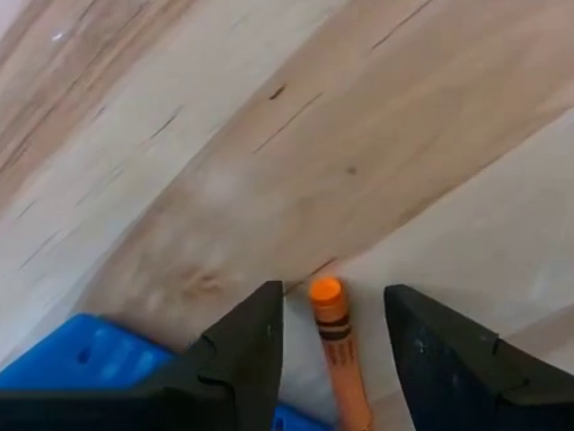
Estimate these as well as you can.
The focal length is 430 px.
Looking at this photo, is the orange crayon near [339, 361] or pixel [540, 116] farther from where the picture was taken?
Between pixel [540, 116] and the orange crayon near [339, 361], the one that lies farther from the camera is the orange crayon near [339, 361].
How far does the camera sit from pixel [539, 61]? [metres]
Pixel [539, 61] sits 0.074 m from the camera.
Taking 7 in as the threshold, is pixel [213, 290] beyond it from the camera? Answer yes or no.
No
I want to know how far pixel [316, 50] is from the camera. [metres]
Pixel [316, 50] is at a depth of 0.079 m.
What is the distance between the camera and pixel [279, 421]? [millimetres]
Looking through the camera, pixel [279, 421] is about 121 mm away.
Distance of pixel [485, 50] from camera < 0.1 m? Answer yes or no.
Yes
